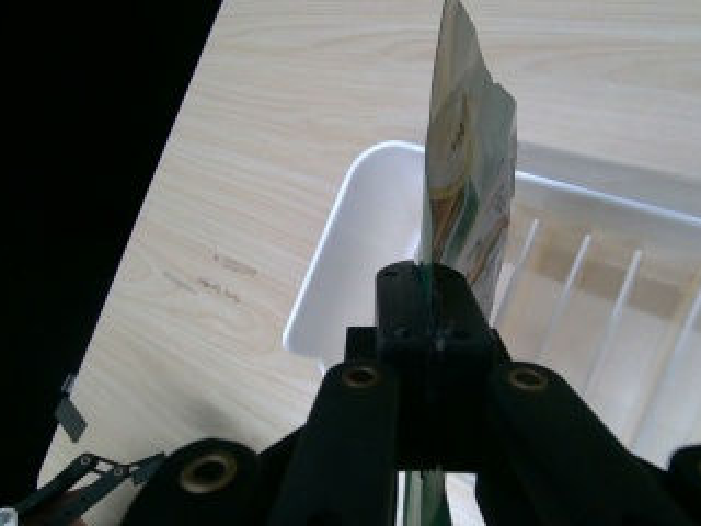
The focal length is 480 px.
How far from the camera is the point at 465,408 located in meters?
0.08

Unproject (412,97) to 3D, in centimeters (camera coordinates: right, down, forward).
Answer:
(4.5, -12.0, 34.4)

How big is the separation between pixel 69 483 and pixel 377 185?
27.1 cm

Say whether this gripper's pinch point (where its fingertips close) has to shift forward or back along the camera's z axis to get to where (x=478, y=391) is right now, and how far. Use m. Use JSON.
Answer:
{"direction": "back", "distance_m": 0.036}

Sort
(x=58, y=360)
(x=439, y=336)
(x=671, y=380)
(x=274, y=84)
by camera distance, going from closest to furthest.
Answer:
(x=439, y=336)
(x=671, y=380)
(x=274, y=84)
(x=58, y=360)

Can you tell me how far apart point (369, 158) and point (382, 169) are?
0.53 inches

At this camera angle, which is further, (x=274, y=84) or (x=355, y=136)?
(x=274, y=84)

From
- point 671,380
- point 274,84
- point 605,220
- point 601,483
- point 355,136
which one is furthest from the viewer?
point 274,84

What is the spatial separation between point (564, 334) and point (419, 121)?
17.4 centimetres

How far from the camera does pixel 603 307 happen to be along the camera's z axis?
25.9cm

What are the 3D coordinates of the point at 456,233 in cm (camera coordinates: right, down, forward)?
(2.8, -0.8, 12.7)

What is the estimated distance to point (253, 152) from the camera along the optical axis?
1.345 ft

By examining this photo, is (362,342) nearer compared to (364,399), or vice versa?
(364,399)

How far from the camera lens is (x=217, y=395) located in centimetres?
38.3

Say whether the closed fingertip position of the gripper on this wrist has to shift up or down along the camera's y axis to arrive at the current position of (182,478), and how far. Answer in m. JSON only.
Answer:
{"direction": "down", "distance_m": 0.018}

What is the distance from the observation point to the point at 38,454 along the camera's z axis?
528 mm

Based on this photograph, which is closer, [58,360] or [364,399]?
[364,399]

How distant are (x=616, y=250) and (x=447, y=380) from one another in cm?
19.9

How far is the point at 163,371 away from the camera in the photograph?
1.364 feet

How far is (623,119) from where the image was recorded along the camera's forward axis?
10.76 inches

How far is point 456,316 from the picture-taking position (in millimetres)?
83

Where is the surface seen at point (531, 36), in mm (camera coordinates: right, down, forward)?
(120, -150, 309)

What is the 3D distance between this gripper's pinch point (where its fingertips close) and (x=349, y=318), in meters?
0.18

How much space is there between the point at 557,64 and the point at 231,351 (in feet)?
1.03

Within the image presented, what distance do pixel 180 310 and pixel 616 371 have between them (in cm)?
33.6

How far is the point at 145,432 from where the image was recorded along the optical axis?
1.357 ft

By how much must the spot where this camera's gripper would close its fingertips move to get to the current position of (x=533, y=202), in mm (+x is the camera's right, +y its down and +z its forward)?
(75, -35, 113)
